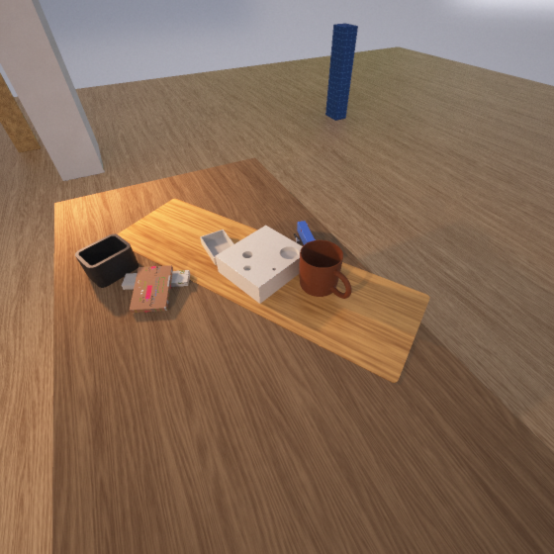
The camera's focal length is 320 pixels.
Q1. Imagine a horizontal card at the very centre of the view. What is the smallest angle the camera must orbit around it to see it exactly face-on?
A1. approximately 45°

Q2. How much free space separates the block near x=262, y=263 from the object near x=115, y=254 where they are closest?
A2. approximately 17.0 centimetres

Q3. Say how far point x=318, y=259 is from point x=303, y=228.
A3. approximately 11.0 centimetres

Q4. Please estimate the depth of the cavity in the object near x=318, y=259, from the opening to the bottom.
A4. approximately 7.1 centimetres

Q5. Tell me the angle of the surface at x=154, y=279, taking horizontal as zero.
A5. approximately 10°

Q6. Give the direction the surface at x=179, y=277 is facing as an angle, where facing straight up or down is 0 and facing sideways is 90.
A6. approximately 2°

